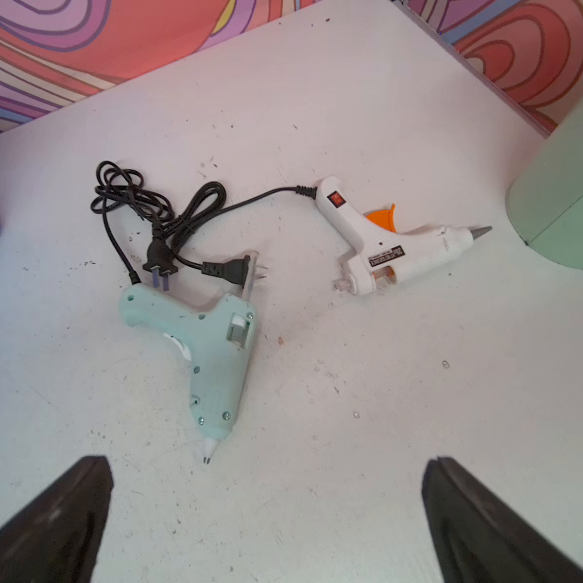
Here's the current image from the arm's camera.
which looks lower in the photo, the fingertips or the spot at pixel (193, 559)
The spot at pixel (193, 559)
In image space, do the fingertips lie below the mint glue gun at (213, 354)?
Yes
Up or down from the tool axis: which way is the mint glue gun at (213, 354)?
Down
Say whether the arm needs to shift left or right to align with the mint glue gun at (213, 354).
Left
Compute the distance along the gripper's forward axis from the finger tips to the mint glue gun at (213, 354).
About 141 millimetres
